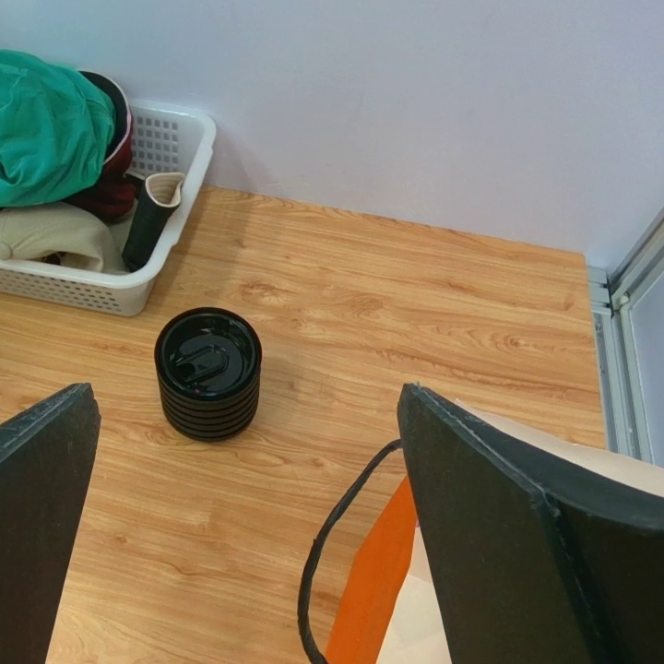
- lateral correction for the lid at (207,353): Left
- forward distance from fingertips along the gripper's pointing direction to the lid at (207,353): 232 mm
